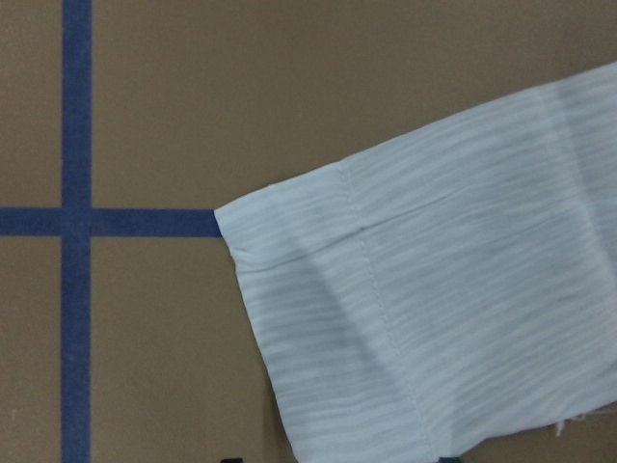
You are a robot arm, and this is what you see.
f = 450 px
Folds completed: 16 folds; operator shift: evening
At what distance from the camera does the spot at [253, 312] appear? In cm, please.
Its depth is about 15.9 centimetres.
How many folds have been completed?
16 folds have been completed.
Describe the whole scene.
A pale, whitish piece of fabric with visible seams lies at an angle on a brown surface. Dark blue lines cross on the left side, and one of them runs up to a corner of the fabric. Small dark tips are just visible at the bottom edge.
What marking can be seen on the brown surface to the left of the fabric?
Dark blue straight lines cross each other at a right angle.
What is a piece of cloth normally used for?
Wiping, covering or making clothes
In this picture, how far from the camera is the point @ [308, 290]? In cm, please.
Approximately 16.0 centimetres.
